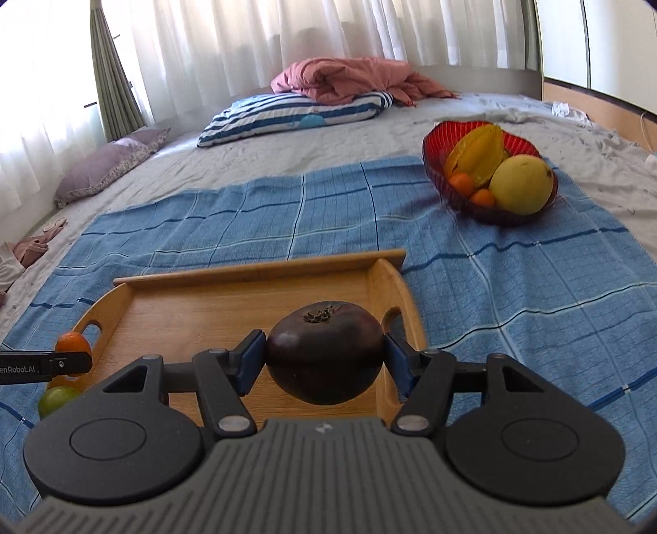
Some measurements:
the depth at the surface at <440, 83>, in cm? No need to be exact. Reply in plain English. From the lens, the surface at <440, 83> is about 129 centimeters away.
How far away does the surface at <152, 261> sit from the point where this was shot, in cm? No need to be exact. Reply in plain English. From where the picture was taken, the surface at <152, 261> is about 40 centimeters away.
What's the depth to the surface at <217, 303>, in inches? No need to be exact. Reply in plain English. From where the picture was taken, the surface at <217, 303> is about 12 inches away.
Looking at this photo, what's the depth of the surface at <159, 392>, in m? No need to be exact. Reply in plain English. From the lens, the surface at <159, 392> is about 0.07 meters away.
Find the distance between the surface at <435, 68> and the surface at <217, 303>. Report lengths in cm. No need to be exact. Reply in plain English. Straight-line distance, the surface at <435, 68> to the surface at <217, 303>: 153 centimeters.
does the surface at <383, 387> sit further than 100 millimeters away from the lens yep
